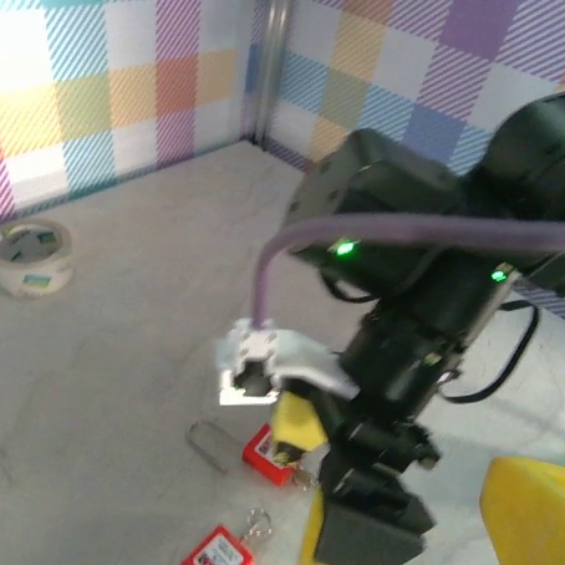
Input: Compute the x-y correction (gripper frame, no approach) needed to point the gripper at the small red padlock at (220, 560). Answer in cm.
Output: 0.9 centimeters left and 27.4 centimeters down.
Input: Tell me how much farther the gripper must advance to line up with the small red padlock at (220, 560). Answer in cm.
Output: Roughly 18.2 centimeters.
